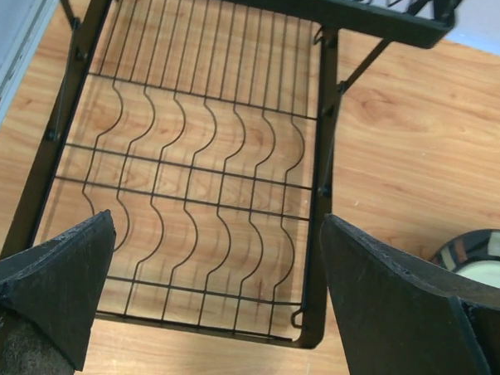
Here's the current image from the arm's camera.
relative to the black-rimmed cream plate seen at (498, 258), is the dish rack seen at (186, 146) left or right in the picture?
left
To get the black-rimmed cream plate seen at (498, 258) to the dish rack seen at (186, 146), which way does it have to go in the frame: down or up?
up
